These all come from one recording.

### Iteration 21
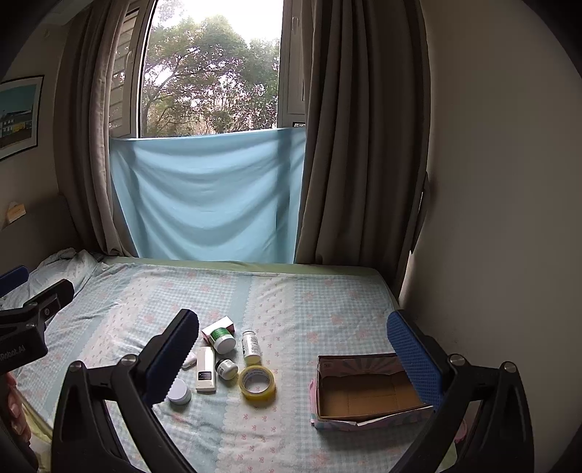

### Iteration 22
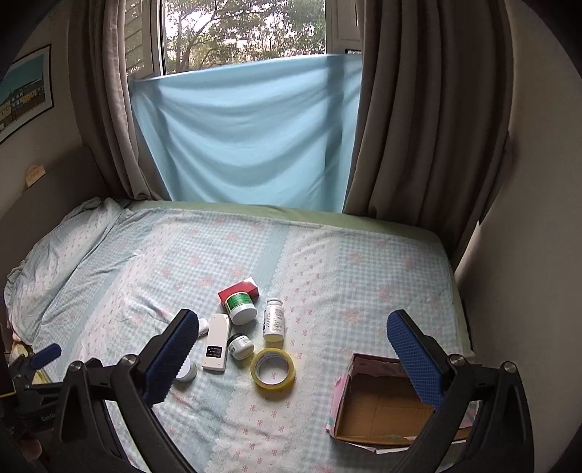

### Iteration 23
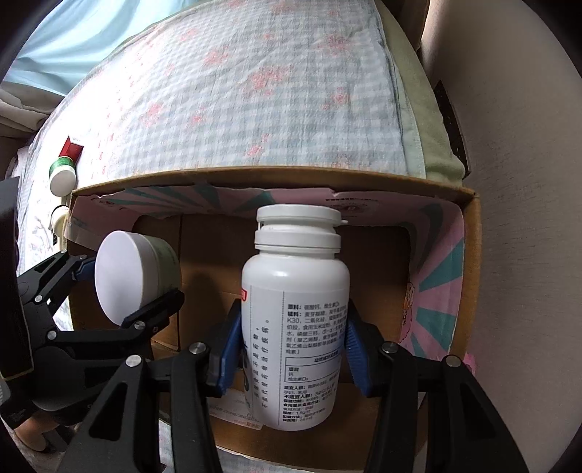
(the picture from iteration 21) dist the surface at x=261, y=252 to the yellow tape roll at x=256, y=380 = 83 cm
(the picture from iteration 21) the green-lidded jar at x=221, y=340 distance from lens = 60 cm
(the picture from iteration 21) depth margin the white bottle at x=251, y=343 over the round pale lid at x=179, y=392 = 16 cm
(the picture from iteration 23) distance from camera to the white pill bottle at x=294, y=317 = 8 cm
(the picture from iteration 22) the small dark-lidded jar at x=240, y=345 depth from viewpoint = 46 cm
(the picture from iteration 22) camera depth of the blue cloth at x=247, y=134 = 94 cm
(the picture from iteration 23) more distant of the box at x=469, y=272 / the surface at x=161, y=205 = the surface at x=161, y=205
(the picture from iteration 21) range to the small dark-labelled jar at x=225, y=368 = 52 cm
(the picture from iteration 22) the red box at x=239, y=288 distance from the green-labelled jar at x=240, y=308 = 8 cm
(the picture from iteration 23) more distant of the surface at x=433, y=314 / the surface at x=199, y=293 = the surface at x=199, y=293
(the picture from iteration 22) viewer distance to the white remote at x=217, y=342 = 50 cm
